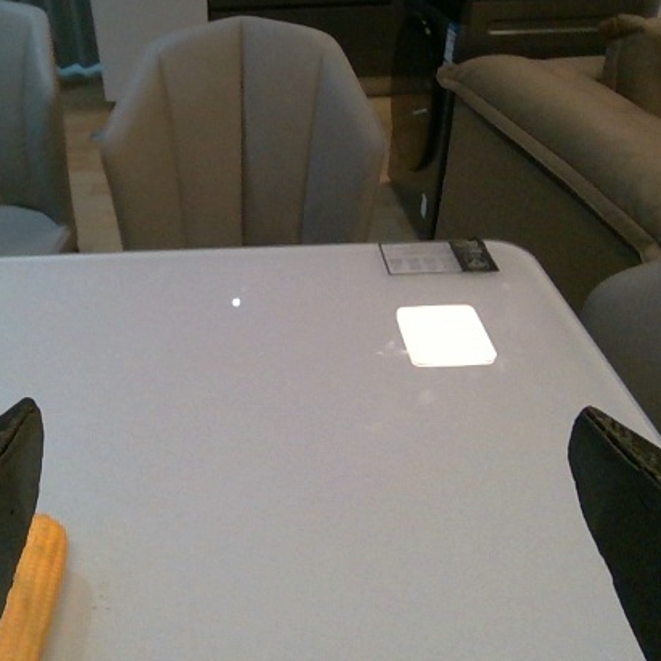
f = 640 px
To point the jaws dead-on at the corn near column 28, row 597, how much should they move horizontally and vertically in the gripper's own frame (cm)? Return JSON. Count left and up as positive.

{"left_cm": 14.8, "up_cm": -29.6}

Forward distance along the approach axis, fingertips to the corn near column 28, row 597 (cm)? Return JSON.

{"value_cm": 16.7}

